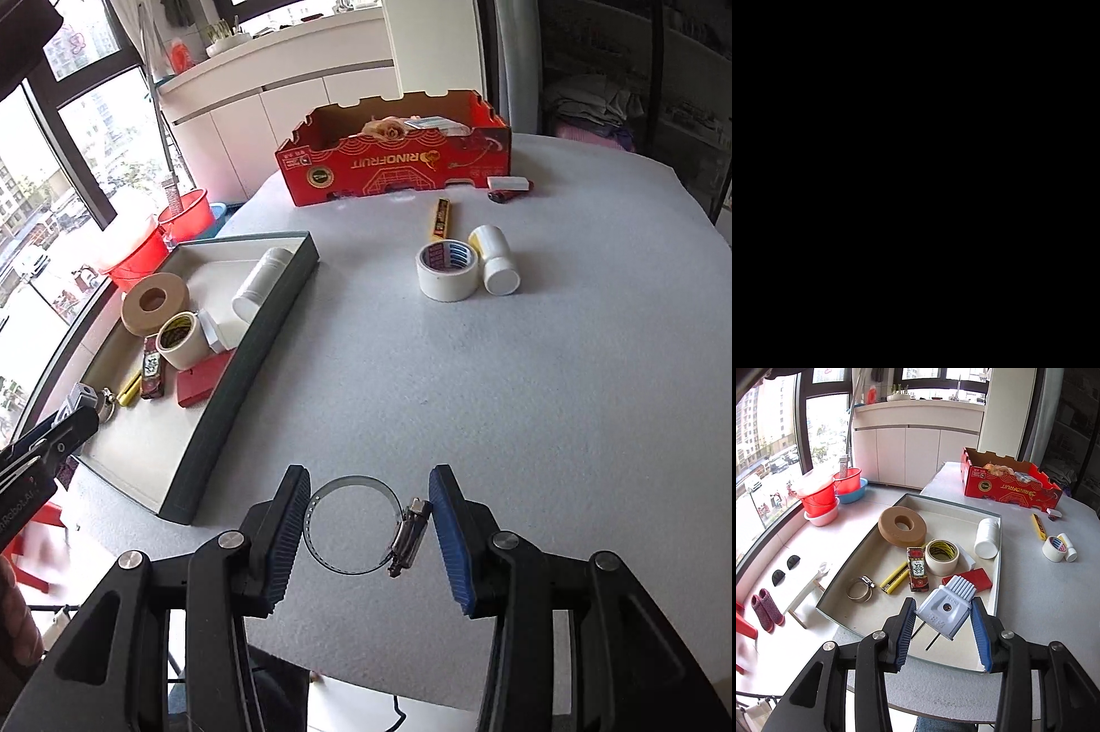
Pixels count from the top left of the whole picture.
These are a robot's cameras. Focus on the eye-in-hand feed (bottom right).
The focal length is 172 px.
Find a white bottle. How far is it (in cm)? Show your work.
Position in the image: (986, 537)
Edge pixels: (976, 536), (1000, 541)
Span in the image = √((1000 − 976)² + (541 − 536)²) = 25 px
Physical span ≈ 4.0 cm
Distance = focal length × physical span / span in the image = 172 × 4.0 / 25 = 27.5 cm
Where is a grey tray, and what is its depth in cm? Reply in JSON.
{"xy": [996, 592], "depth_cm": 20.9}
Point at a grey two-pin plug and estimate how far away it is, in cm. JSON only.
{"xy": [945, 610], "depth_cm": 11.1}
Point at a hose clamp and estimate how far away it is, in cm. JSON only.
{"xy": [859, 591], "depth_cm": 21.9}
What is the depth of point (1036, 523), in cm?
38.5
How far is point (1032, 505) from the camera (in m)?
0.441
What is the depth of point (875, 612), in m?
0.203
